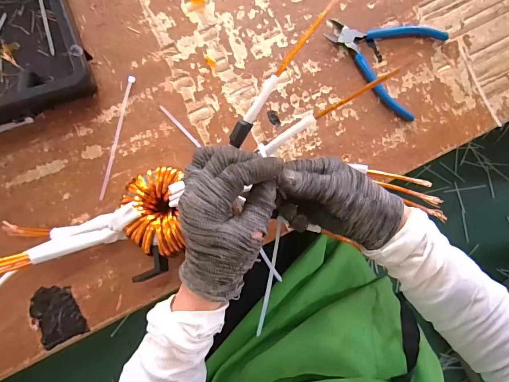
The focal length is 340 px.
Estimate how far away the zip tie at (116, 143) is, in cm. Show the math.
Edges: (132, 76), (100, 201)
Real size across the line of sight ≈ 15.1 cm
Apparent size = sqrt((132 - 100)^2 + (201 - 76)^2) = 129 px
Distance from the camera = focal length * real size / apparent size = 340 * 15.1 / 129 = 39.8 cm
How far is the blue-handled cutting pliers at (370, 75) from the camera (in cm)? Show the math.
Edges: (326, 37), (448, 37)
Real size across the line of sight ≈ 15.0 cm
Apparent size = 448 - 326 = 122 px
Distance from the camera = focal length * real size / apparent size = 340 * 15.0 / 122 = 41.8 cm
